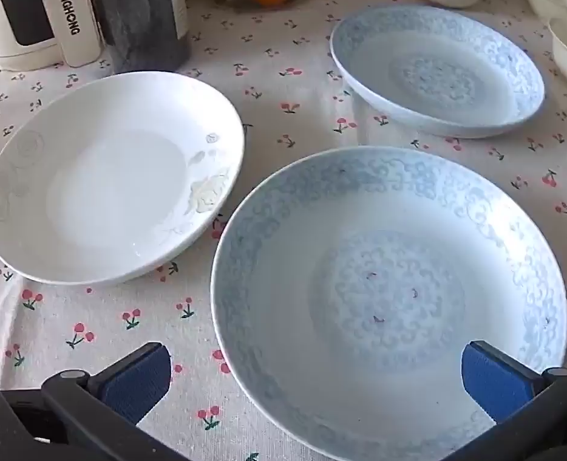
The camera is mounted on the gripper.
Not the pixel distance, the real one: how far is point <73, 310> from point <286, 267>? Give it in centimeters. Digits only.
12.2

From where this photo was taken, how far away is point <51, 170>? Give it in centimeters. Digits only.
28.5

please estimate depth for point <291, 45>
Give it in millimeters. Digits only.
369

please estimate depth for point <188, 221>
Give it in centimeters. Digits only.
24.8

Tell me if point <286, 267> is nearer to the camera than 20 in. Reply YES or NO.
YES

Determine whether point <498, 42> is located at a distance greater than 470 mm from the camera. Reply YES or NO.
NO

